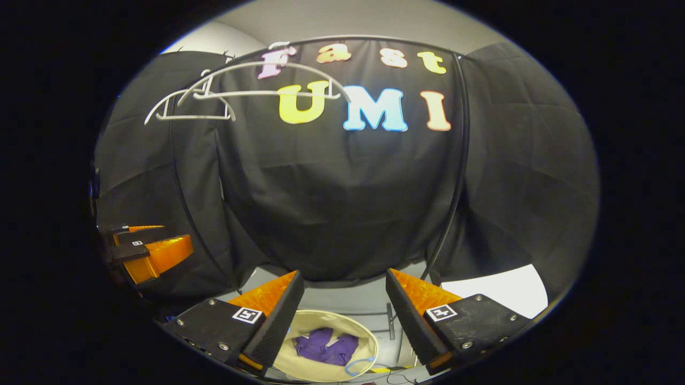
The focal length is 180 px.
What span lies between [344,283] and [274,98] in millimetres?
1482

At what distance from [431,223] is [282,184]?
3.168ft

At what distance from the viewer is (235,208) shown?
984mm

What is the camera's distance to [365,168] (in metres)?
0.873

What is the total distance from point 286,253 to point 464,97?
4.026 feet

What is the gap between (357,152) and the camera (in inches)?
33.51

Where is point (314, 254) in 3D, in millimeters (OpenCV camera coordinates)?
(-182, 422, 1029)

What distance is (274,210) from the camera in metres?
0.899

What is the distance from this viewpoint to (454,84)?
2.263 feet

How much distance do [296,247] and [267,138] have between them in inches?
30.08

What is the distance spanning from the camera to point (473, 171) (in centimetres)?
74.7

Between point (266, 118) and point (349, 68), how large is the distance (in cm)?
58.7

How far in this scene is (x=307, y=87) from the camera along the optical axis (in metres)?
0.791

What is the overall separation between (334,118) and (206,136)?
0.826 m

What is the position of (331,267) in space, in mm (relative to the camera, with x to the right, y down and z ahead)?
(-81, 544, 1076)

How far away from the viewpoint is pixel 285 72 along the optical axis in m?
0.775

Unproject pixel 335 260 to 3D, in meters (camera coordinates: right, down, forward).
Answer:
(-0.051, 0.478, 1.056)

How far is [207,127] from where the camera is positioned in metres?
0.761
